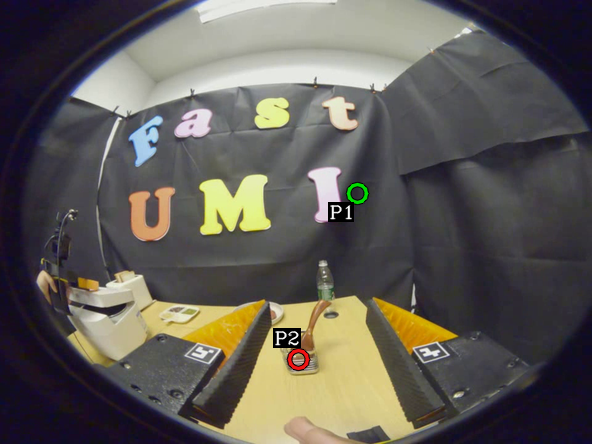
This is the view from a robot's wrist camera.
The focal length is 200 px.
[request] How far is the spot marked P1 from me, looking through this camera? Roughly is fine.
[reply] 98 cm
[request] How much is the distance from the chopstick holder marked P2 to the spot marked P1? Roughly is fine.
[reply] 88 cm
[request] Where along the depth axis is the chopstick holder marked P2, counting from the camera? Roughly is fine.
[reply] 34 cm
